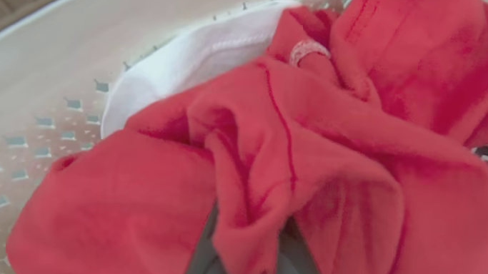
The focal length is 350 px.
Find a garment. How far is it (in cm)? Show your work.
Pixel: (214, 47)
Opposite edges: (106, 105), (298, 3)
Size in the image = sqrt((298 - 106)^2 + (105 - 3)^2) = 217 px
Actual size ≈ 8.3 cm
Depth = focal length * actual size / size in the image = 350 * 8.3 / 217 = 13.4 cm
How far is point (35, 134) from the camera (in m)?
0.126
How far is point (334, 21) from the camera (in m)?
0.127
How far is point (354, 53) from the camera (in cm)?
12.5
